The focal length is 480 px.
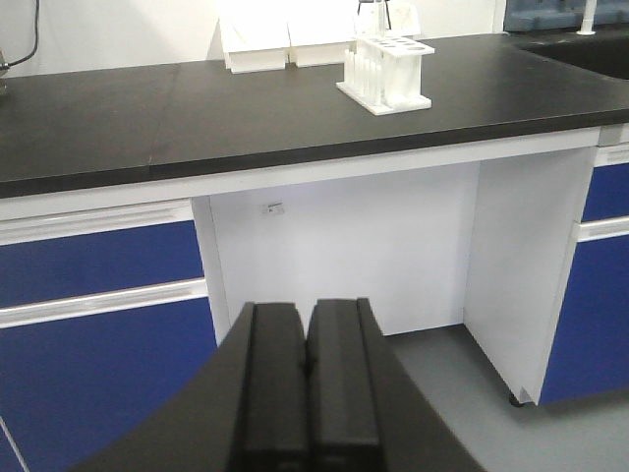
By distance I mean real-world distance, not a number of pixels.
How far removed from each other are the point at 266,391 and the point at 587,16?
1.514 metres

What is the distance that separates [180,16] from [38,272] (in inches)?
32.13

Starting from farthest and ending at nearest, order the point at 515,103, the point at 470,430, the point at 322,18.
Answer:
the point at 322,18 > the point at 470,430 > the point at 515,103

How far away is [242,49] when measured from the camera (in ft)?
3.660

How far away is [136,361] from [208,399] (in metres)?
0.831

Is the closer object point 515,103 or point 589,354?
point 515,103

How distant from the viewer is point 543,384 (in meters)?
1.048

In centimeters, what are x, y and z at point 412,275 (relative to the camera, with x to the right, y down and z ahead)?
(29.7, 16.7, 131.2)

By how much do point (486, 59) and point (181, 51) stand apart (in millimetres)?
780

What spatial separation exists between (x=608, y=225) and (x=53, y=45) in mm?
1332

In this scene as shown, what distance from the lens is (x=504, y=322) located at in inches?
46.36

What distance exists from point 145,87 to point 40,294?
20.78 inches

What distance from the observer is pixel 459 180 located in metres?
1.202

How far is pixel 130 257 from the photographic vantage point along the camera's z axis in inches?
29.51

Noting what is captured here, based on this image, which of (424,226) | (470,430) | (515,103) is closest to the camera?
(515,103)

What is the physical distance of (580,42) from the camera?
4.069 ft

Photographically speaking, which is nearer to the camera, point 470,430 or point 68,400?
point 68,400

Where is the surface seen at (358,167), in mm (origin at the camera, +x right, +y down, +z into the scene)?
(84, -71, 734)

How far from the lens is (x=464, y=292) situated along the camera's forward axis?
4.488 feet

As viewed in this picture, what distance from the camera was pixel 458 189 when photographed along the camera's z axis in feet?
3.983

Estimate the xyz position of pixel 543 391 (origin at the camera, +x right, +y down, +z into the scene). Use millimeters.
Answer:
(522, 386, 1057)

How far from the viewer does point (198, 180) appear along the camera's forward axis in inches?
27.53

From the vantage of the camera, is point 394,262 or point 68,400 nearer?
point 68,400
